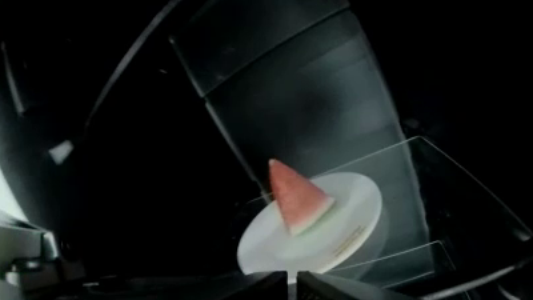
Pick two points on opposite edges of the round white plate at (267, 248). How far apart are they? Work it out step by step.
Physical size ≈ 14.7 cm
Edges: (243, 270), (378, 189)
Size in pixels = √((378 − 243)² + (270 − 189)²) = 157 px
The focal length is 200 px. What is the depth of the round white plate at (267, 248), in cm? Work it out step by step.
Distance from the camera = focal length × physical size ÷ size in pixels = 200 × 14.7 ÷ 157 = 18.7 cm
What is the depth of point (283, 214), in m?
0.19
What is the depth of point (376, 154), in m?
0.32
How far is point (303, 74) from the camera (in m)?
0.29
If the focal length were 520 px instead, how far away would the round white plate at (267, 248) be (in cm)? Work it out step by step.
Distance from the camera = focal length × physical size ÷ size in pixels = 520 × 14.7 ÷ 157 = 48.7 cm
